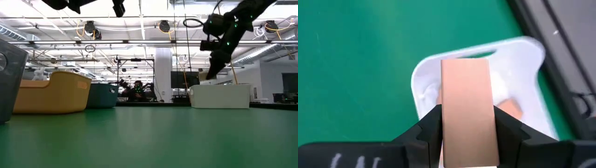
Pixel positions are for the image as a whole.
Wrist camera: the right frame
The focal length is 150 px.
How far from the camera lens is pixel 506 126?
2.76 inches

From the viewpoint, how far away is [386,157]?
35 mm

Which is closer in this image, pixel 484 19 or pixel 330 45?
pixel 330 45

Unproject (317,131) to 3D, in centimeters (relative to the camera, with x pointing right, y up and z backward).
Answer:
(-16.2, -5.8, -18.5)

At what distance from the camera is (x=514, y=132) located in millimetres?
64

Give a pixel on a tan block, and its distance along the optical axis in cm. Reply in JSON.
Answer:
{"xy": [466, 112], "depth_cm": 8.1}

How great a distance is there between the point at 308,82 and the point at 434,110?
0.662 ft

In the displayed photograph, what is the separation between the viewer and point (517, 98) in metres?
0.22

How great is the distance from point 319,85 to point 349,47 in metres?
0.06

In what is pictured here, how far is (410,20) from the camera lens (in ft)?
0.77

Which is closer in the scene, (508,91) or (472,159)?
(472,159)

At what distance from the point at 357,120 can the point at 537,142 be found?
207 millimetres

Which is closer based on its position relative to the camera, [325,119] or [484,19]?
[325,119]

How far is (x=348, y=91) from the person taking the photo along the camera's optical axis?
200 millimetres

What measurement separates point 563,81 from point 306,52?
389 millimetres

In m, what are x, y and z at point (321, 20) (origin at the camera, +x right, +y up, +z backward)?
(-0.180, 0.090, -0.212)

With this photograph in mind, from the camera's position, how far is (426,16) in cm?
24.2

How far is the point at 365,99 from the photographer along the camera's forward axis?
202 millimetres

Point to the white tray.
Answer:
[530, 61]
